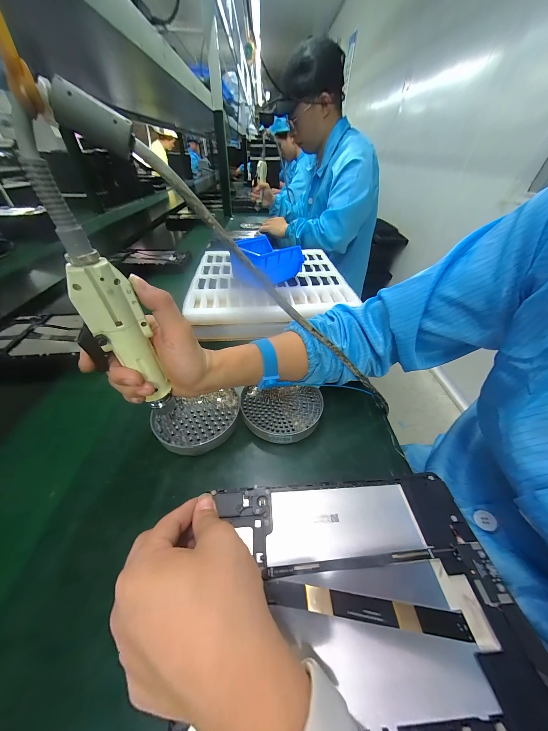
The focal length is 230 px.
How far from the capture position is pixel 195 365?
0.228m

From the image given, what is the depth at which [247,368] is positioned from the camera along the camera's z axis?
27.7cm

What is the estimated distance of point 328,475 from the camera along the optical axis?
0.264 m

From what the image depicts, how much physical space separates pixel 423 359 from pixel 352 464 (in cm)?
16.8

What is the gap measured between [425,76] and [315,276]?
1834mm

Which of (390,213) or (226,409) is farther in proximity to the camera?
(390,213)

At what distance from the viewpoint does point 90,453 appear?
0.915 ft

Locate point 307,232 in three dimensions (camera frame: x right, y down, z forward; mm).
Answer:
(112, -449, 778)

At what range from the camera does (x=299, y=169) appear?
1.407m

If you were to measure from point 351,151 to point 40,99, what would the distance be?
0.831 metres

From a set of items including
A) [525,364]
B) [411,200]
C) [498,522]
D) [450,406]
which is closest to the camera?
[525,364]

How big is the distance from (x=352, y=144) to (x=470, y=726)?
1.046 metres

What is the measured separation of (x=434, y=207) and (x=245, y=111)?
1.407 metres

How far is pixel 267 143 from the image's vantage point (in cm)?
164.1

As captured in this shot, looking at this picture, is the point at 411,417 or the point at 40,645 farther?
the point at 411,417

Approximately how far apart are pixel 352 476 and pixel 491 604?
12.7cm

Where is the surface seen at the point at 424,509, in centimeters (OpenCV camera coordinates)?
(14.3, 13.7, 21.8)

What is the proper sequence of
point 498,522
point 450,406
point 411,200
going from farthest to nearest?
point 411,200 > point 450,406 > point 498,522

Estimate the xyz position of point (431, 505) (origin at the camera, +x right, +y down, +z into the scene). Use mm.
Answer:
(151, 134, 220)

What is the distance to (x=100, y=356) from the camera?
20.9 centimetres

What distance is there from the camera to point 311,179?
902 millimetres

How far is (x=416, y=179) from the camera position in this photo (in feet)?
4.667

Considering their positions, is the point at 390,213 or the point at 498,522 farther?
the point at 390,213
